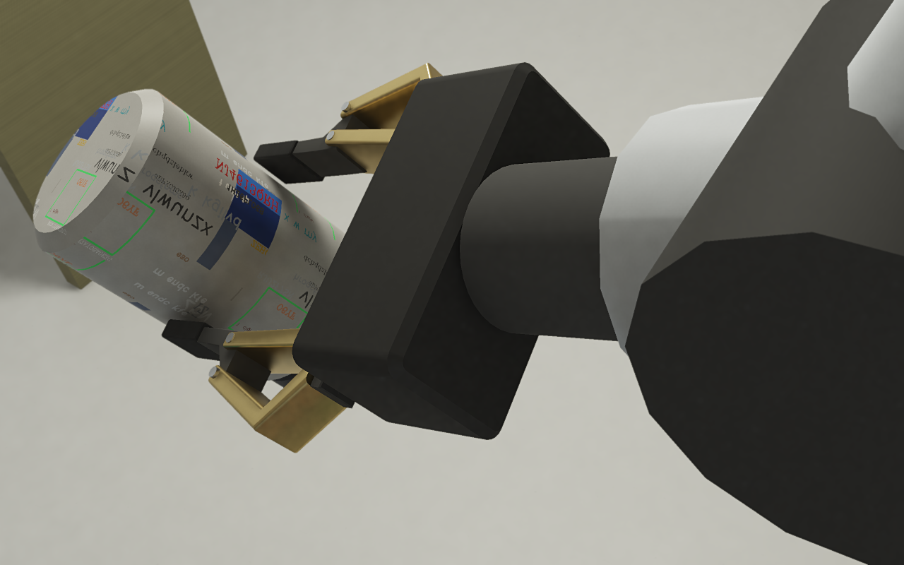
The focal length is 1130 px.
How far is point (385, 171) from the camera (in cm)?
39.9
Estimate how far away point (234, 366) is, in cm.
44.1
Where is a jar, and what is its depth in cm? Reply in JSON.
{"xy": [181, 222], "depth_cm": 46.0}
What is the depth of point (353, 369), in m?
0.358
